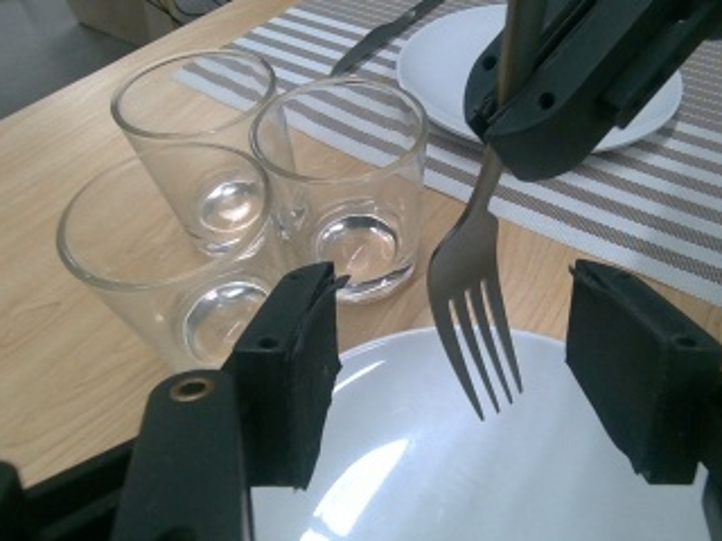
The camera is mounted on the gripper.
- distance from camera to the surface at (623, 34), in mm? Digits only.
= 76
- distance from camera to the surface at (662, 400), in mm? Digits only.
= 65
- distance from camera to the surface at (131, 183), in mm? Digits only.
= 202
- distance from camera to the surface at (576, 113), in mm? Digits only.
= 82
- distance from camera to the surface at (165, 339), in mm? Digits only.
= 183
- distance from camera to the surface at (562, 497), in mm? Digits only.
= 175
